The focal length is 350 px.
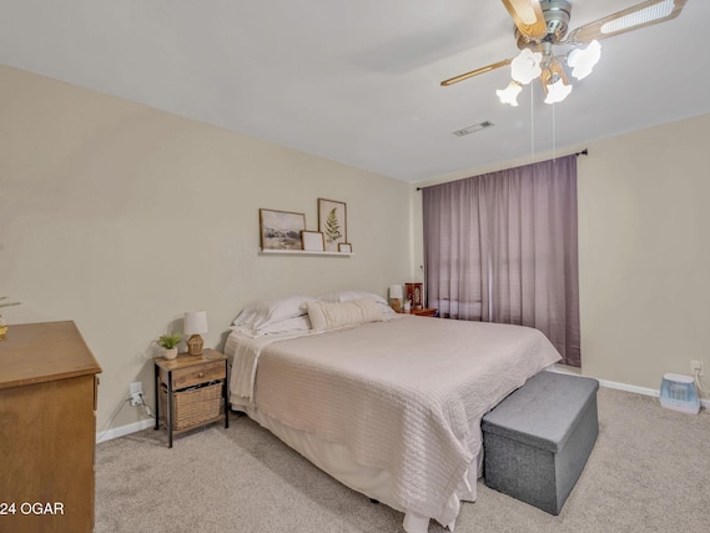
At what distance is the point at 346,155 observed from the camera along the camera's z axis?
3.76 m

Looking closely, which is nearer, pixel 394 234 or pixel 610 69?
pixel 610 69

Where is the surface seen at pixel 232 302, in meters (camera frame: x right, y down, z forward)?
(-1.08, 0.32, 3.13)

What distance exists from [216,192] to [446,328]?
2.32 m

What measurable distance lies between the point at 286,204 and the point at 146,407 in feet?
6.79

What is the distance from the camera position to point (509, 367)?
7.12ft

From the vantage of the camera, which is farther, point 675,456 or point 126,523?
point 675,456

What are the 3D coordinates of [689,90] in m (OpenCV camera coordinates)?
(2.37, -1.25, 2.36)

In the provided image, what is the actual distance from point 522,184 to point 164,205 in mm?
3488

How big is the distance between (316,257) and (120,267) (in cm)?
174

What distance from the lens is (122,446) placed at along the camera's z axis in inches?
96.0

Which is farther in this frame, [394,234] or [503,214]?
[394,234]

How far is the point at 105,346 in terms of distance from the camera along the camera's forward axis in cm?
252

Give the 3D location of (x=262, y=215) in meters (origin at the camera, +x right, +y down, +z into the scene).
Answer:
(-0.86, -0.48, 3.31)

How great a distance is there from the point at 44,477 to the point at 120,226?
6.21ft

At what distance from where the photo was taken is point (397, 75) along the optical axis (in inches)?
87.0

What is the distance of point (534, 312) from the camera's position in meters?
3.63

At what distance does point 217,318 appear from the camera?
9.96 feet

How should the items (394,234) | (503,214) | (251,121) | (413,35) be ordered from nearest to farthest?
(413,35), (251,121), (503,214), (394,234)

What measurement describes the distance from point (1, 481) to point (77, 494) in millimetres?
199

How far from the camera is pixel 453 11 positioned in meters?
1.67

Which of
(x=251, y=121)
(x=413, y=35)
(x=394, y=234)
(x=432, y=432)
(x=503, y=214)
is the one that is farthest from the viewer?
(x=394, y=234)

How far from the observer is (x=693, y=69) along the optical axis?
82.8 inches
